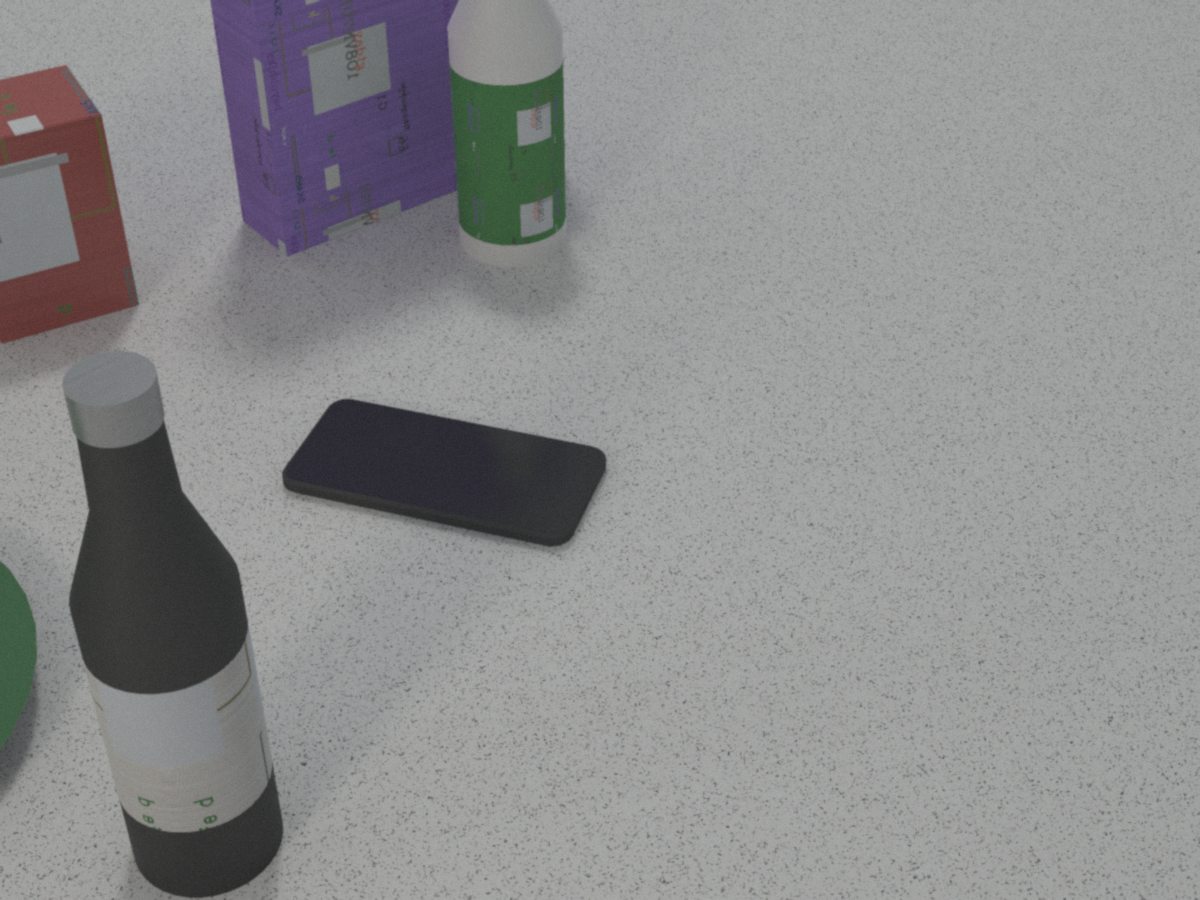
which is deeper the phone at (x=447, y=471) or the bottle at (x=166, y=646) phone
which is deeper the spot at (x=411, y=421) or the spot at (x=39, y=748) spot at (x=411, y=421)
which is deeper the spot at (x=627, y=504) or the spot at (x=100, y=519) spot at (x=627, y=504)
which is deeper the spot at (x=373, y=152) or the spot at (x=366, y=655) spot at (x=373, y=152)
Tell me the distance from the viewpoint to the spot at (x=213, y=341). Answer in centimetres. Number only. 99.2
